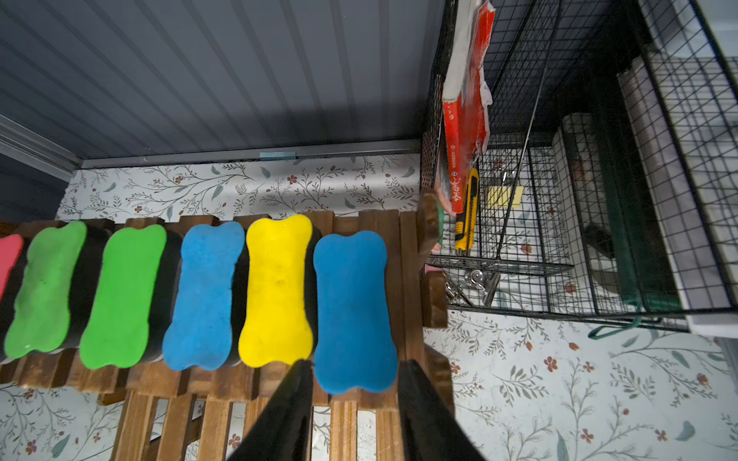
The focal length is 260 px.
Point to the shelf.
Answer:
(409,278)

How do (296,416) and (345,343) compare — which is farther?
(345,343)

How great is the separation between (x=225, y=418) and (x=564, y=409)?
41.2 centimetres

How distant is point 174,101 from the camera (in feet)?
1.397

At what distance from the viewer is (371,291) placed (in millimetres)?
129

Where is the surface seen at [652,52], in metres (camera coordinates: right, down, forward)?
(0.297, -0.162, 0.259)

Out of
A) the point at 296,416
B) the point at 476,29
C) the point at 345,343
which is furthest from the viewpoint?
the point at 476,29

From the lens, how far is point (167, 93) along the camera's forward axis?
411 mm

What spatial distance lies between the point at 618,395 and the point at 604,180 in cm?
26.2

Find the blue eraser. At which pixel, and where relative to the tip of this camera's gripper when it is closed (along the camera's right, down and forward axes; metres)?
[353,302], offset (-0.003, -0.015, 0.032)

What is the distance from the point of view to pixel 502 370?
0.361 meters

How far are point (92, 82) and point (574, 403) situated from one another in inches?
32.02

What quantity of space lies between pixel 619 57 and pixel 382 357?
42.6 cm

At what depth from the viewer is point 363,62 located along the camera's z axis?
1.162ft

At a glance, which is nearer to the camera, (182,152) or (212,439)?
(212,439)

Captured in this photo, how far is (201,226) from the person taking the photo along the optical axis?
0.151 metres

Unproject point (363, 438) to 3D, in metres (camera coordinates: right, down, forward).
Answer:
(0.008, 0.272, 0.355)

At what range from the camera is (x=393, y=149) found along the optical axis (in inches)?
19.49

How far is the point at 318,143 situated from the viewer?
20.23 inches
